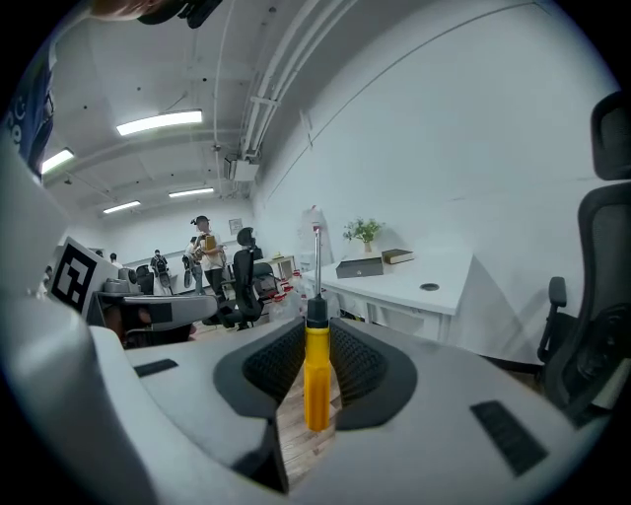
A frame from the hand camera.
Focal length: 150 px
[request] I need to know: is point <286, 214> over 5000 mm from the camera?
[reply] no
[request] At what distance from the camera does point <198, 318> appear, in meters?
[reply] I'd estimate 0.127 m.
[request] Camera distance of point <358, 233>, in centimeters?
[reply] Roughly 108.5 cm from the viewpoint.
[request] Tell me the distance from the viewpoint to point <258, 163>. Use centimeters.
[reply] Roughly 307.3 cm.
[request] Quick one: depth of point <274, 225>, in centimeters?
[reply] It's about 337.4 cm away.
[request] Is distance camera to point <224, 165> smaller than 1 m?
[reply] no
